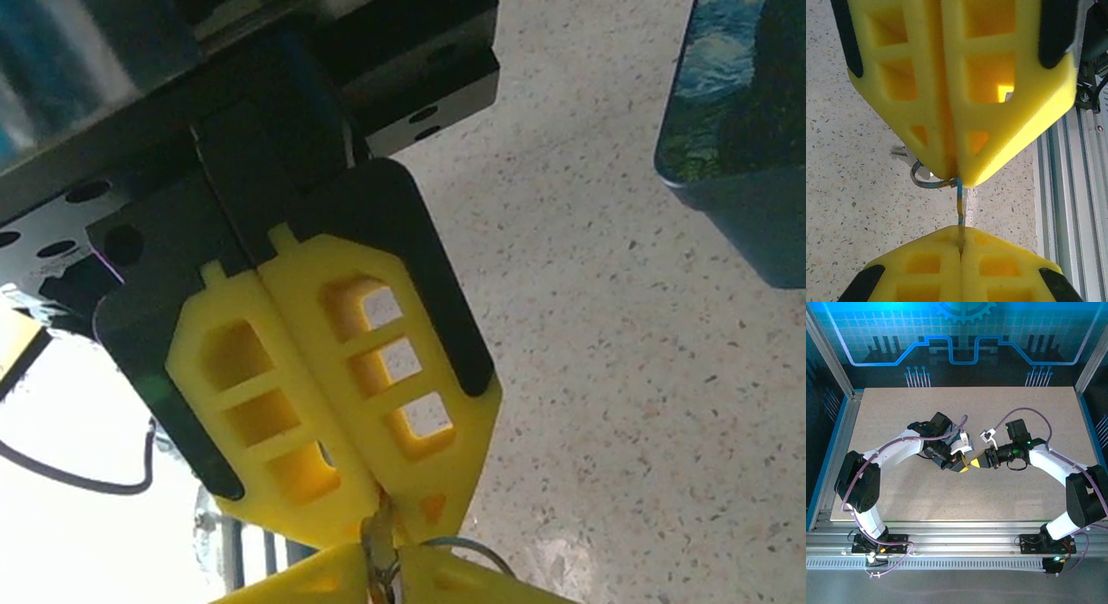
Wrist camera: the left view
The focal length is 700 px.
From where the picture was taken, the padlock at column 383, row 586 is about 0.085 metres away.
